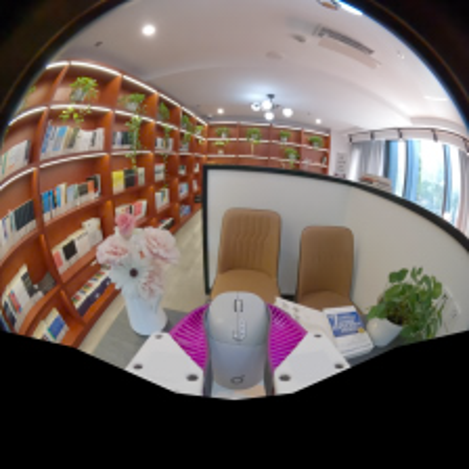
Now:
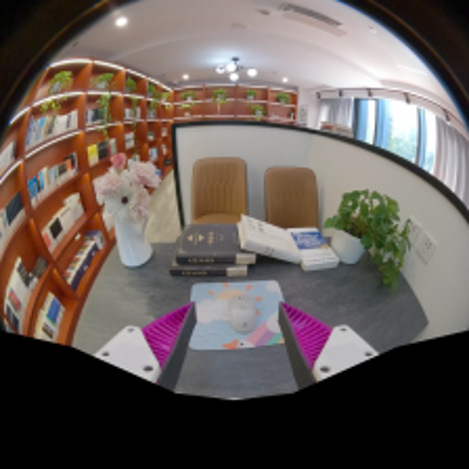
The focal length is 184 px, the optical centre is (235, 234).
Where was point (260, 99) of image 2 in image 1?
[294, 141]
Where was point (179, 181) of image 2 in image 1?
[206, 228]
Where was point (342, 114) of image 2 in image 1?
[373, 158]
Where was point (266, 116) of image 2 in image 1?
[300, 160]
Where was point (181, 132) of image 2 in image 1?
[212, 175]
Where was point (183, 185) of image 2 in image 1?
[210, 233]
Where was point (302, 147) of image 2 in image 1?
[339, 201]
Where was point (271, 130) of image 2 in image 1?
[308, 181]
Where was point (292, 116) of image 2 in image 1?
[324, 161]
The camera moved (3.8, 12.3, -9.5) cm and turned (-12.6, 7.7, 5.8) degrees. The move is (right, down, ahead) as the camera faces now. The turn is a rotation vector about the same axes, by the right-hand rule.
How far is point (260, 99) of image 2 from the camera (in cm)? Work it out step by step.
In image 1: (294, 141)
Lens distortion: too large to triangulate
Depth ≈ 355.9 cm
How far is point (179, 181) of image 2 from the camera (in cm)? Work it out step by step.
In image 1: (206, 228)
Lens distortion: small
Corrected for the turn = (206, 228) rotated by (12.6, -7.7, -5.8) degrees = (176, 190)
Disparity in y = 190 - 181 = 9 px, too small to triangulate
Depth ≈ 143.9 cm
